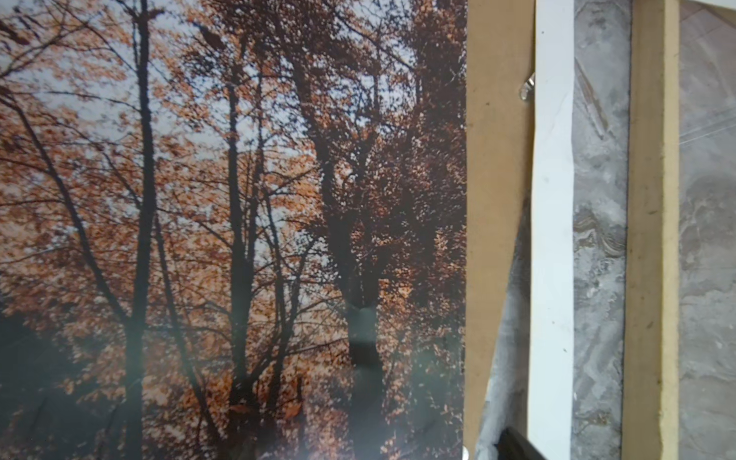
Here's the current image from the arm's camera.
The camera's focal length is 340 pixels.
**Find out if the plain brown backing board at pixel <492, 156> is farther than 20 inches from the camera**
Nope

**Depth estimate for pixel <103, 150>, please.**
Around 5 inches

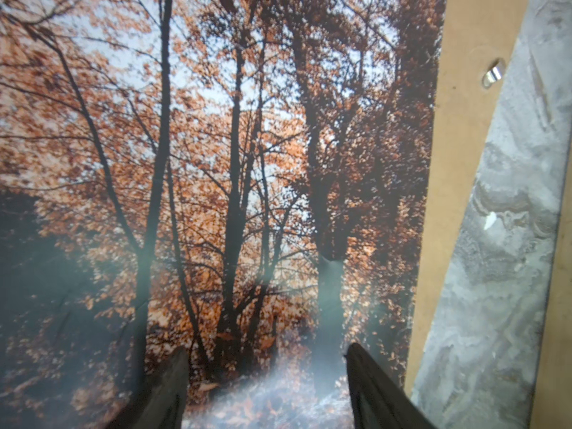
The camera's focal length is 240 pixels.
**Find out if the backing board at pixel <458, 148> is farther than 13 inches from the camera**
Nope

**Depth estimate for pixel <331, 256>, please.**
Around 5 inches

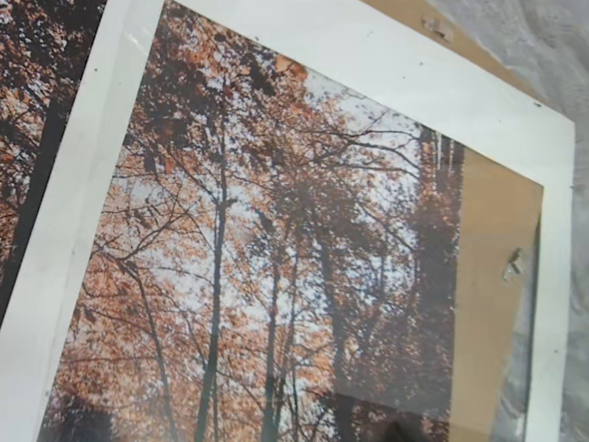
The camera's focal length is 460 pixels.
**Find out if pixel <308, 198> is farther than 20 inches from the camera**
Nope

**Depth estimate for pixel <540, 174>, please.**
Around 13 inches

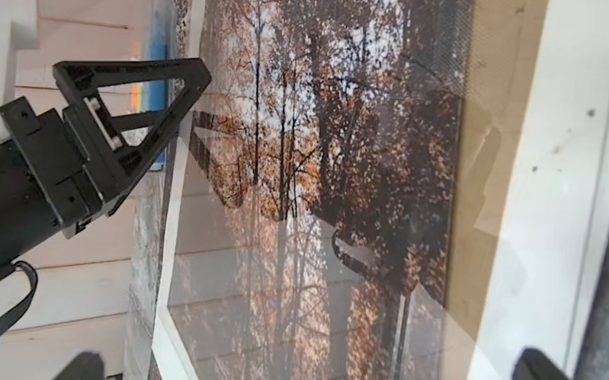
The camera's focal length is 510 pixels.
**Find out if pixel <427, 265> is farther than 3 inches from the camera**
Yep

**Depth estimate for pixel <241, 247>, please.**
Around 11 inches

